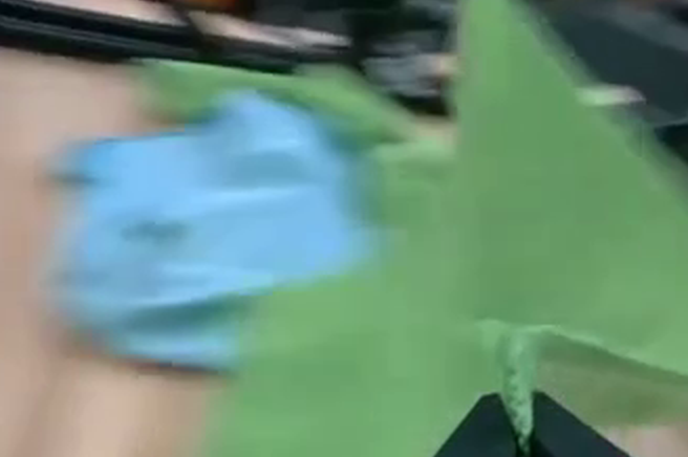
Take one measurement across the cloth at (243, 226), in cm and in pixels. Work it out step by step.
Physical size ≈ 21.4 cm
Edges: (57, 290), (353, 189)
Apparent size = sqrt((353 - 57)^2 + (290 - 189)^2) = 313 px
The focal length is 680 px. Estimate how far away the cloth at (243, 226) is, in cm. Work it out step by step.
Distance = focal length * physical size / apparent size = 680 * 21.4 / 313 = 46.5 cm
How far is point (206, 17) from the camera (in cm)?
65.0
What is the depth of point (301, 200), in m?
0.49
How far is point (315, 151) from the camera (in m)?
0.52
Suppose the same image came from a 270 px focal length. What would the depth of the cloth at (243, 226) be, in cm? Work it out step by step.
Distance = focal length * physical size / apparent size = 270 * 21.4 / 313 = 18.5 cm
